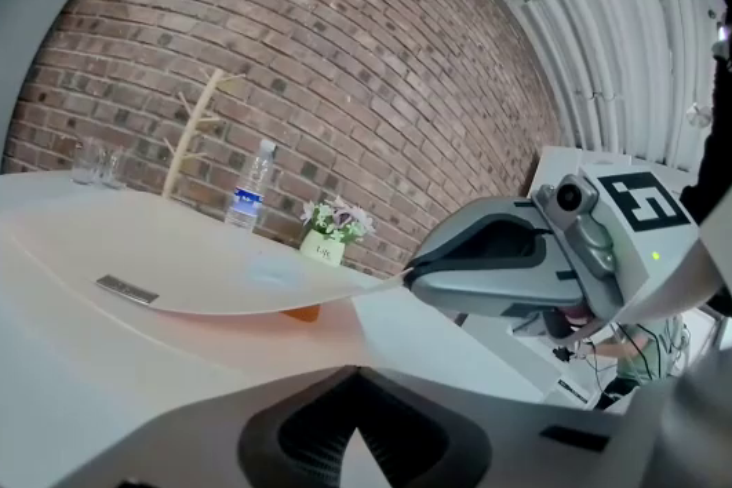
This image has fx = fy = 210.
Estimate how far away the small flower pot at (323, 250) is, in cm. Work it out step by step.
Real span ~ 11.7 cm
Edge pixels: (303, 239), (340, 257)
Span in the image = sqrt((340 - 303)**2 + (257 - 239)**2) = 41 px
Distance = focal length * real span / span in the image = 210 * 11.7 / 41 = 59.9 cm
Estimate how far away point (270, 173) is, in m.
0.525
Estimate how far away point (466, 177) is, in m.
0.832
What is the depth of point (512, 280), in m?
0.100
